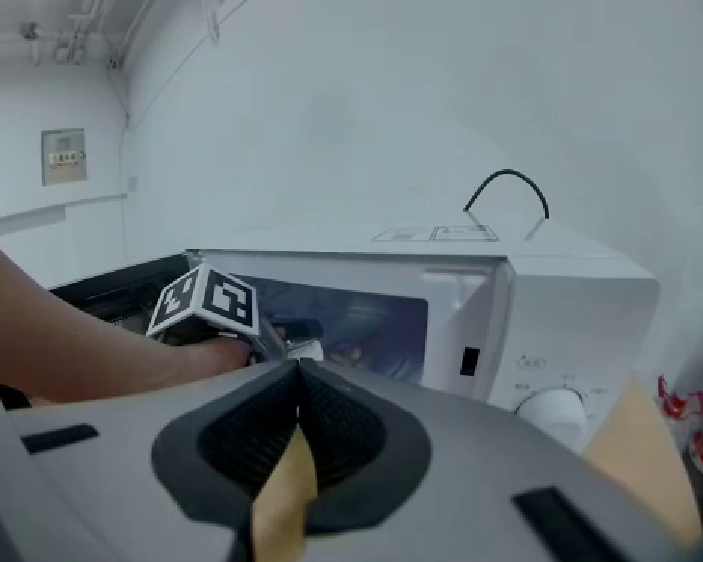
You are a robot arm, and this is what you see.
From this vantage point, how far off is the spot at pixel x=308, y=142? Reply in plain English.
It's about 67.4cm away.
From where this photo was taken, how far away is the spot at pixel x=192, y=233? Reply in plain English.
Somewhere near 114.3cm.
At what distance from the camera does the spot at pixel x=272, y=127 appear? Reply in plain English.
It's 70.1cm away.
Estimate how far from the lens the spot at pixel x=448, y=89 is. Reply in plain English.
Approximately 47.1cm.
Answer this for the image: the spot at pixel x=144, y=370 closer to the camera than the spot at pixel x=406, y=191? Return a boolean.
true
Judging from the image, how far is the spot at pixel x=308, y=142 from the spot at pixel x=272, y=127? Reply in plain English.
About 18.8cm apart.
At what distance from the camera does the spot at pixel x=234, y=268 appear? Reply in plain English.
The depth is 22.5cm.
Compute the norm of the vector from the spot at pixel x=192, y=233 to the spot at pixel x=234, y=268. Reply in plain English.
My estimate is 126.4cm.
